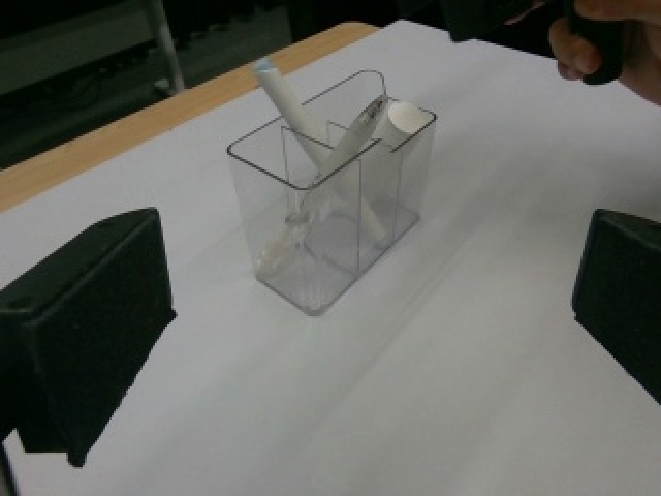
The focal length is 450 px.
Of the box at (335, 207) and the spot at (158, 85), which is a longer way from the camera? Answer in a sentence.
Between the box at (335, 207) and the spot at (158, 85), the object deeper in the scene is the spot at (158, 85).

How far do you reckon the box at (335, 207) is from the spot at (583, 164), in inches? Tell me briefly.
Straight-line distance, the box at (335, 207) to the spot at (583, 164): 10.7in.

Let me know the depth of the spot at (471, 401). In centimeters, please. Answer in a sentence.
The z-distance from the camera to the spot at (471, 401) is 23.8cm.

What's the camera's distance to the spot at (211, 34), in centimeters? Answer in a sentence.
The estimated depth of the spot at (211, 34) from the camera is 248.5cm.

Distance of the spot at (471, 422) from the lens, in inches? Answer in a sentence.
The estimated depth of the spot at (471, 422) from the camera is 9.1in.

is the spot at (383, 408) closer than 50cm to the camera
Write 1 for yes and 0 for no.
1

